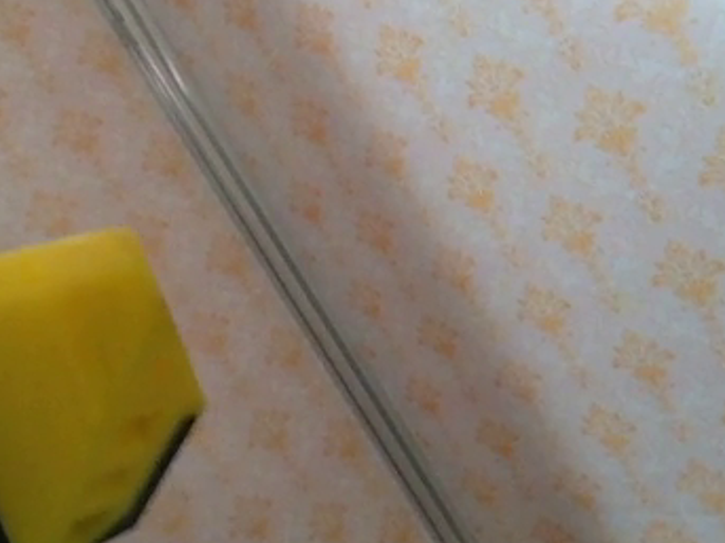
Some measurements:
[request] Please compare the surface at (91, 317) and the surface at (394, 474) and say which is nearer to the camera.
Options: the surface at (91, 317) | the surface at (394, 474)
[reply] the surface at (91, 317)
[request] Please compare the surface at (694, 398) and the surface at (389, 408) and say which is nearer to the camera.
Options: the surface at (389, 408) | the surface at (694, 398)
[reply] the surface at (694, 398)
[request] Under 400 millimeters from the camera, the surface at (258, 307)?
Options: Yes | No
[reply] No
[request] the depth at the surface at (470, 541)?
Options: 2802 millimeters | 958 millimeters | 560 millimeters | 1639 millimeters
[reply] 958 millimeters
[request] Say how far the surface at (470, 541) is from the surface at (256, 514).
Options: 531 millimeters | 270 millimeters | 137 millimeters | 1044 millimeters
[reply] 270 millimeters
[request] How far does the surface at (256, 514) lie from the point of view of this shot?
Options: 849 millimeters | 1705 millimeters | 422 millimeters
[reply] 849 millimeters
